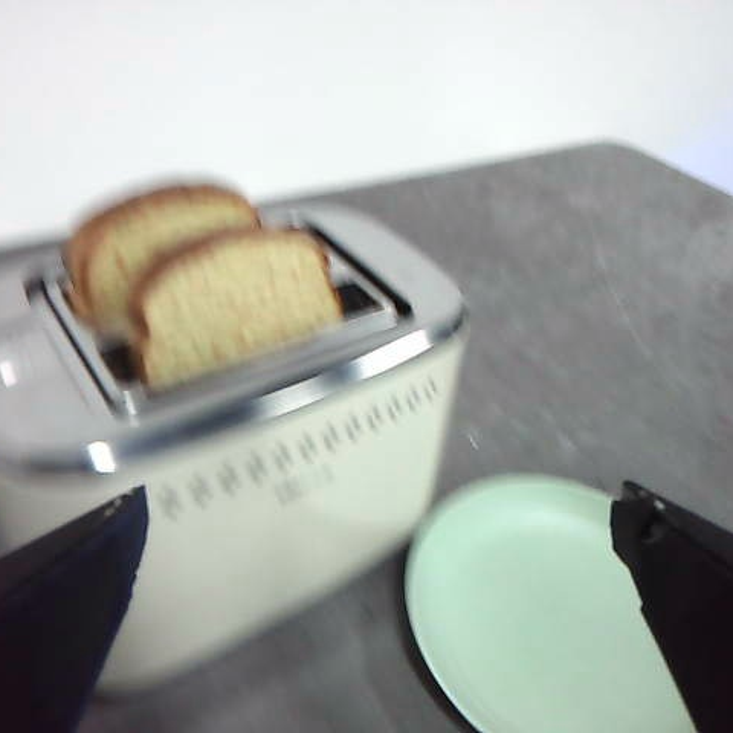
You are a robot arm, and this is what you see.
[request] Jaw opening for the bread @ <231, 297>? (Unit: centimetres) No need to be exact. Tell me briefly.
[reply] The bread @ <231, 297> is roughly 6 centimeters across.
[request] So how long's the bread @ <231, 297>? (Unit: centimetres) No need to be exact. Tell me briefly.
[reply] The length of the bread @ <231, 297> is about 10 centimeters.
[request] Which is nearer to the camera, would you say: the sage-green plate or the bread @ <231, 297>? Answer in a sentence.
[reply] Out of the sage-green plate and the bread @ <231, 297>, closest to the camera is the bread.
